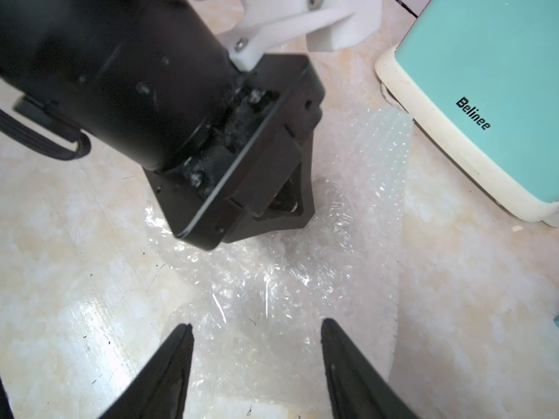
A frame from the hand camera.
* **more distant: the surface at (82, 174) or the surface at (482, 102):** the surface at (482, 102)
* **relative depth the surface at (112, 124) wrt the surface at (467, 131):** -24 cm
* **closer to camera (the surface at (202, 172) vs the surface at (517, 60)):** the surface at (202, 172)
